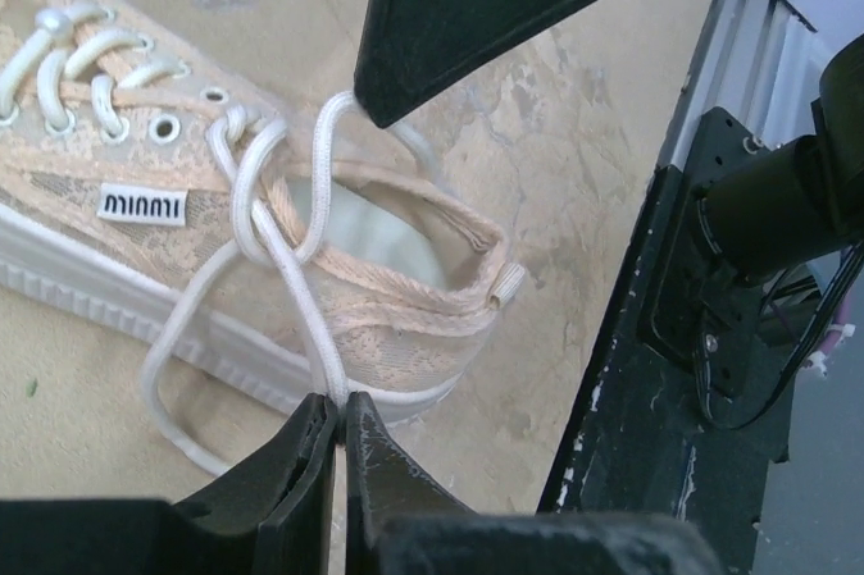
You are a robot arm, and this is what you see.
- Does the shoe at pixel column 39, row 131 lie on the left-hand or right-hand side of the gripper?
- Easy: left.
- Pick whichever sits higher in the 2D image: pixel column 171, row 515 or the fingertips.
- In the 2D image, the fingertips appear higher than pixel column 171, row 515.
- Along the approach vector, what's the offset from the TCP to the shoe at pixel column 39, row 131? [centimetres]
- About 5.8 cm, forward only.
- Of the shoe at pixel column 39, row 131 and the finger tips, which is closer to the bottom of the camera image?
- The finger tips are closer to the bottom edge than the shoe at pixel column 39, row 131.
